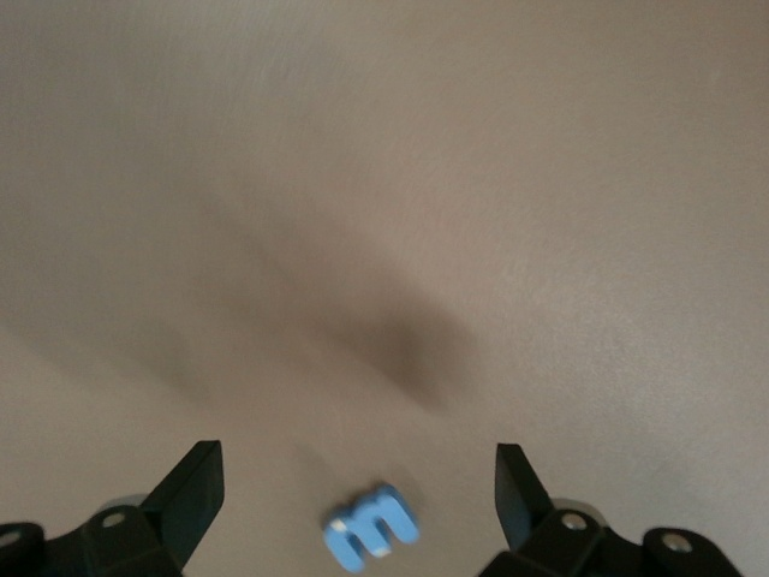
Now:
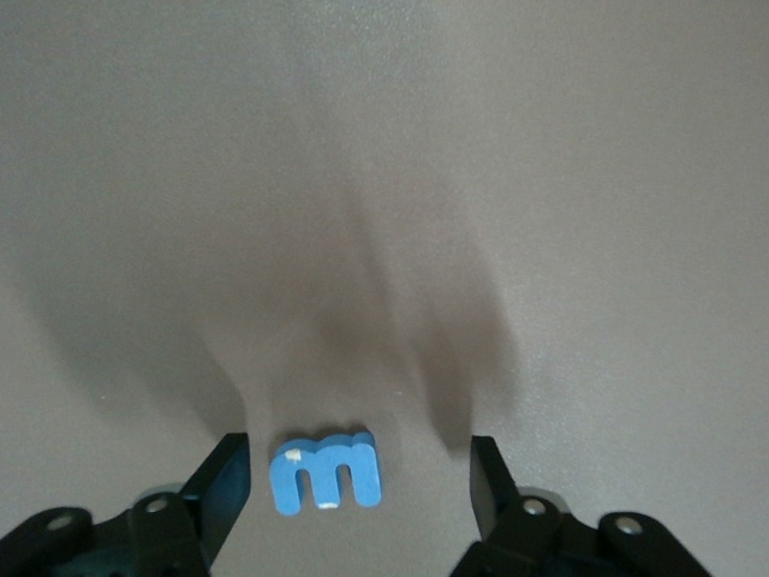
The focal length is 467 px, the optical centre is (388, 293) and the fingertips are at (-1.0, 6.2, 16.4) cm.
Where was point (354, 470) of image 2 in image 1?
[388, 519]
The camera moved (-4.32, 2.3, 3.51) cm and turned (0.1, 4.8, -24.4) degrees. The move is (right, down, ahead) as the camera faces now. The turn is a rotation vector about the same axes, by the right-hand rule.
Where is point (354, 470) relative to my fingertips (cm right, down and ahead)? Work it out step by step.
Same point in image 1: (388, 519)
Lens distortion: small
Corrected for the turn = (388, 519) rotated by (-0.1, -4.8, 24.4) degrees = (255, 494)
Disparity in x = 255 - 354 = -99 px
Pixels from centre = 255 - 388 = -133 px
Depth = (focal length * move right - pixels from centre * move ahead) / disparity = (467 * (-4.32) - (-133) * 3.51) / (-99) = (-2017.44 - (-466.83)) / (-99) = -1550.61 / (-99) = 15.7 cm
Right of the camera = (x - centre x) * depth / focal length = (354 - 388) * 15.7 / 467 = -1.1 cm
Down from the camera = (y - centre y) * depth / focal length = (470 - 293) * 15.7 / 467 = 6.0 cm
Offset = (right, down, depth) - fingertips = (-1.1, 6.0, 15.7) - (-1.0, 6.2, 16.4) = (-0.1, -0.2, -0.7) cm
Between the fingers? yes
